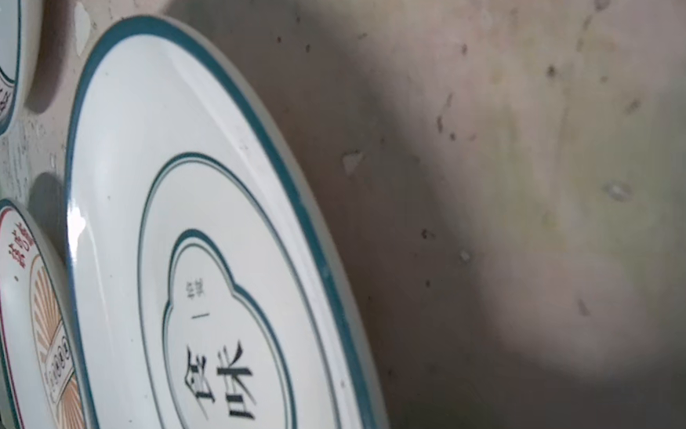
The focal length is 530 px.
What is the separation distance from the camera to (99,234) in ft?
0.613

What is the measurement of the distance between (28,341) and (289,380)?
28.1cm

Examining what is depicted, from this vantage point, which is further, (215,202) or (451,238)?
(215,202)

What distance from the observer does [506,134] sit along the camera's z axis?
0.263 feet

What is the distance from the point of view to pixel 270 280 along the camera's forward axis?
12.1 centimetres

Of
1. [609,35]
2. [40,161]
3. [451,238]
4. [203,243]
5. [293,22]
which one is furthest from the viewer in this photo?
[40,161]

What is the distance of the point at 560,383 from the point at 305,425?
61 millimetres

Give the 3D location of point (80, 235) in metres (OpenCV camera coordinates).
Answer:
(-0.091, 0.007, 0.193)

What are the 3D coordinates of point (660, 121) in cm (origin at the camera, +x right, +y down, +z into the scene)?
(4.0, -1.1, 6.4)

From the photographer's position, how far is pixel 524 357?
0.083 meters

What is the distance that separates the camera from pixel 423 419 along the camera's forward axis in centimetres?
10.1

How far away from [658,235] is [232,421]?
11.7cm

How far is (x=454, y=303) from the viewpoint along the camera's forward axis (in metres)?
0.092

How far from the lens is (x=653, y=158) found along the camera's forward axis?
2.55 inches

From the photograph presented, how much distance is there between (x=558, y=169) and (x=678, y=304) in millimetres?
23

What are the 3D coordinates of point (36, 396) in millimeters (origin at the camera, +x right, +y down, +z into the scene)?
(-184, 103, 335)

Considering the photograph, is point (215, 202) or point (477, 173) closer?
point (477, 173)

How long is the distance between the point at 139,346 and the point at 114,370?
0.069 ft

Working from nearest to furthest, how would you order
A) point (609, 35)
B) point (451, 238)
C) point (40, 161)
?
1. point (609, 35)
2. point (451, 238)
3. point (40, 161)

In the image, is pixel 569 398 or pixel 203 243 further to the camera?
pixel 203 243

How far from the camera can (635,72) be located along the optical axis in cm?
6.5

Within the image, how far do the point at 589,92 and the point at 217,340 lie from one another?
4.37 inches

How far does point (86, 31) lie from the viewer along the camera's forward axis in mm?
215
